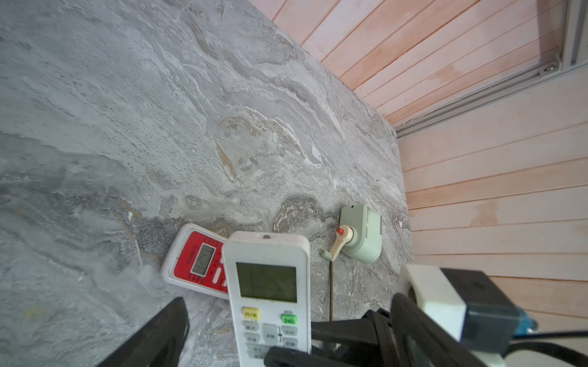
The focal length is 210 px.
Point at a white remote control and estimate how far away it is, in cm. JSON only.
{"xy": [266, 260], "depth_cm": 12.1}
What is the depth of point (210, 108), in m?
0.263
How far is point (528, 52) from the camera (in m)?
0.484
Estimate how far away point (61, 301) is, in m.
0.152
